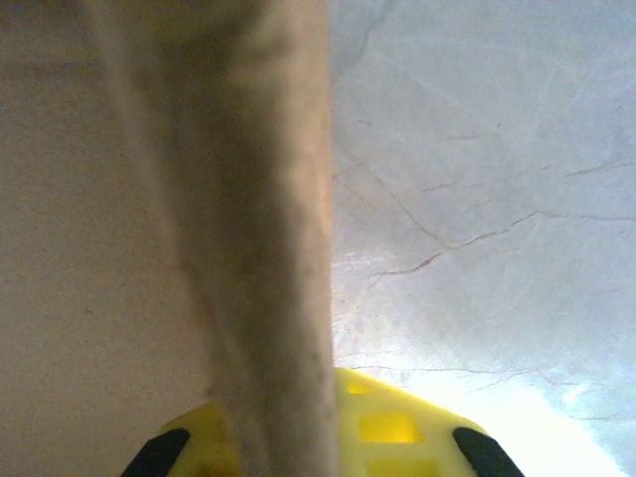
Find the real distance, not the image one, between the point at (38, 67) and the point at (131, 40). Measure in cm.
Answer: 4.2
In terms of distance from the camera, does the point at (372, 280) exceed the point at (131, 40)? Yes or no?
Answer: yes
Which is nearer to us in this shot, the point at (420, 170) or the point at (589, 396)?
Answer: point at (420, 170)
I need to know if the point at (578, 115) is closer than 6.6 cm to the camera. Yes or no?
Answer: no
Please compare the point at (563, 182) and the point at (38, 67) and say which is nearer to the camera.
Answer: point at (38, 67)
